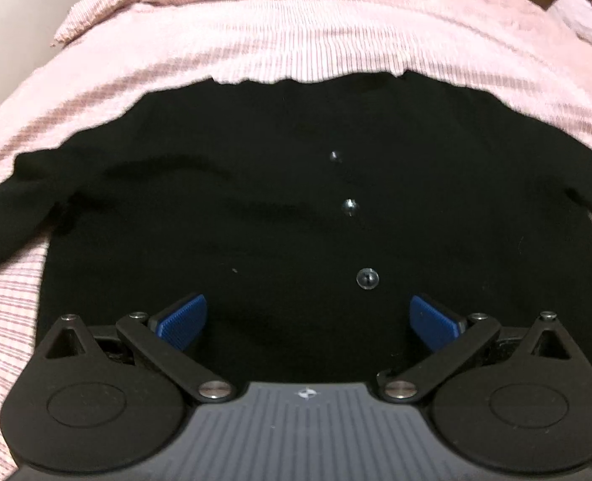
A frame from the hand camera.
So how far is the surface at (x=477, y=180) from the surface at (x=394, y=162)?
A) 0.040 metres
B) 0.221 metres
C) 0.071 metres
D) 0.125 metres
C
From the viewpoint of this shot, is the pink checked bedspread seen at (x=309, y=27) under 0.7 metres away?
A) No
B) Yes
B
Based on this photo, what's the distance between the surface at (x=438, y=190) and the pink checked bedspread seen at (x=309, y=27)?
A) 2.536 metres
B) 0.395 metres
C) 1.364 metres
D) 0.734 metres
B
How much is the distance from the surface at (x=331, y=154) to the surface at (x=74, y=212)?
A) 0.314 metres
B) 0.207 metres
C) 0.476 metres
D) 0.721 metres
B
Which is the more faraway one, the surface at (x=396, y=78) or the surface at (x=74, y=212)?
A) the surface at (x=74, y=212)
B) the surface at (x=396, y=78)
B
